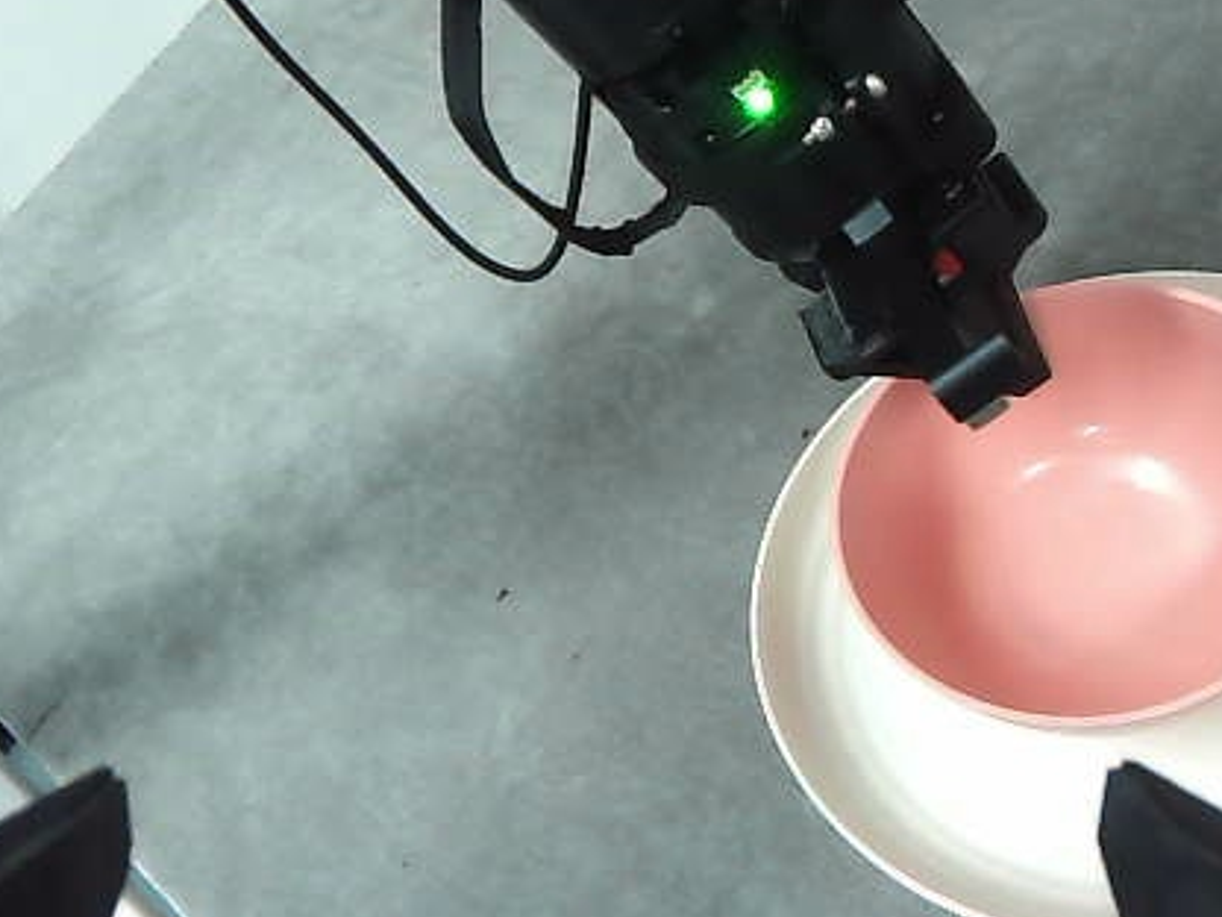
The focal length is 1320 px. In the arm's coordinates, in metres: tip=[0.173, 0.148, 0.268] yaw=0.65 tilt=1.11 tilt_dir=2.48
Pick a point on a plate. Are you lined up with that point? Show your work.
Plate: at (944, 818)
Going straight down, the gripper lands: below the image
Error right in the image ≈ -0.020 m
Error up in the image ≈ 0.102 m
Image right, in the arm's axes = (cos(yaw), sin(yaw)) = (cos(0.65), sin(0.65)) = (0.796, 0.605)
Image up, in the arm's axes = (-sin(yaw), cos(yaw)) = (-0.605, 0.796)
Move = error right × image right + error up × image up = -0.020 × (0.796, 0.605) + 0.102 × (-0.605, 0.796) = (-0.078, 0.069) m
Goal = tip + move = (0.173, 0.148) + (-0.078, 0.069) = (0.095, 0.217) m
Distance to move = √((-0.078)² + 0.069²) = 0.104 m
Lined up (within 0.02 m)? 0.104 ≥ 0.02, so no
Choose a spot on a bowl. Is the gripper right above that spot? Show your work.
Bowl: at (1091, 498)
Going straight down, the gripper lands: below the image
Error right in the image ≈ 0.038 m
Error up in the image ≈ 0.189 m
Image right, in the arm's axes = (cos(yaw), sin(yaw)) = (cos(0.65), sin(0.65)) = (0.796, 0.605)
Image up, in the arm's axes = (-sin(yaw), cos(yaw)) = (-0.605, 0.796)
Move = error right × image right + error up × image up = 0.038 × (0.796, 0.605) + 0.189 × (-0.605, 0.796) = (-0.084, 0.173) m
Goal = tip + move = (0.173, 0.148) + (-0.084, 0.173) = (0.089, 0.321) m
Distance to move = √((-0.084)² + 0.173²) = 0.192 m
Lined up (within 0.02 m)? 0.192 ≥ 0.02, so no
